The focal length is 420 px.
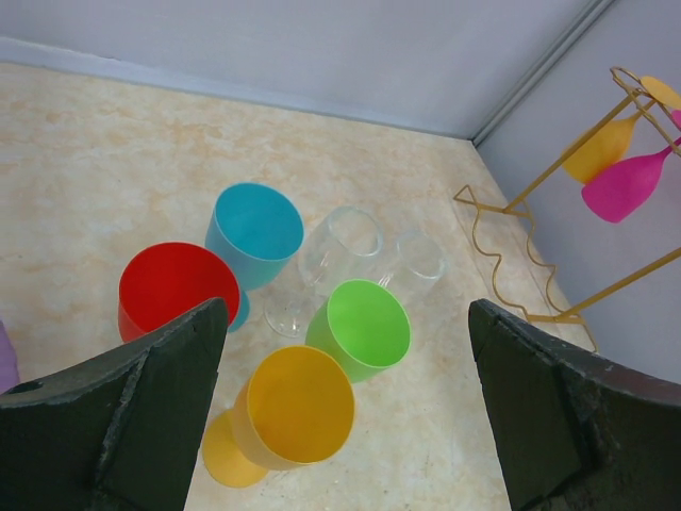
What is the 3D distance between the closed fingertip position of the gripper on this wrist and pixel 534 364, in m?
0.069

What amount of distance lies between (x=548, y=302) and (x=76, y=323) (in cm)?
75.6

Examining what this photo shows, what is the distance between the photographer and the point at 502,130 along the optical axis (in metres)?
1.012

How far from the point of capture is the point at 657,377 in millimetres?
755

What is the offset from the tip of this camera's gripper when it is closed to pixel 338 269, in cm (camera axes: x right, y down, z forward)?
(-0.8, -0.6, 24.2)

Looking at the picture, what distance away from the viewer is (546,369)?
9.0 centimetres

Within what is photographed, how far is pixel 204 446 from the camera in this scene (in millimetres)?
396

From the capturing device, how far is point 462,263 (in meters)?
0.734

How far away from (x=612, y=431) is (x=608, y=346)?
90.7 cm

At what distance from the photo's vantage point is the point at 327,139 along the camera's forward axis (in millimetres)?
752

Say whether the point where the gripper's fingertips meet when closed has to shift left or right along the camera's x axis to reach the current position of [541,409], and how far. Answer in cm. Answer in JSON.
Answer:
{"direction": "right", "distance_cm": 4.3}

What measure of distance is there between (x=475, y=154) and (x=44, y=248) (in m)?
0.865

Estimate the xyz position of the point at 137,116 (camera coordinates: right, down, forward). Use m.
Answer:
(-0.293, -0.197, 0.580)

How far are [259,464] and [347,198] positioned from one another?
0.466 meters

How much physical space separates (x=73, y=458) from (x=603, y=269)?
0.948 m

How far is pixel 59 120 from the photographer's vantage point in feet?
1.703

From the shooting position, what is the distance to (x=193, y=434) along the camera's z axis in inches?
4.65

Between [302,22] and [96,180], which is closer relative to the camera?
[96,180]

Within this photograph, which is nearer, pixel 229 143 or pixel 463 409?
pixel 463 409

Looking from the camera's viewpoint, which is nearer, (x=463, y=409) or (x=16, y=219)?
(x=16, y=219)

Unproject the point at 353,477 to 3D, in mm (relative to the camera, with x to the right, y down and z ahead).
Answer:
(8, 238, 445)

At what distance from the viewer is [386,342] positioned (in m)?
0.386

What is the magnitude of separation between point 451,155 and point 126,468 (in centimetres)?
93.0

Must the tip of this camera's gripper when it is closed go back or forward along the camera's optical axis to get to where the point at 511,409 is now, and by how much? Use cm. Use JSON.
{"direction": "back", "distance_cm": 3.9}

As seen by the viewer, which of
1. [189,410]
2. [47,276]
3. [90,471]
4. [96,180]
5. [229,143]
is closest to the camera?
[90,471]

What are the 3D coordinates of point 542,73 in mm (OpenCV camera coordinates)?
(430, -399, 902)

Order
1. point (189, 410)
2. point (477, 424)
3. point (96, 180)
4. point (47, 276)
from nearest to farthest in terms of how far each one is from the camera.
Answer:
point (189, 410)
point (47, 276)
point (96, 180)
point (477, 424)
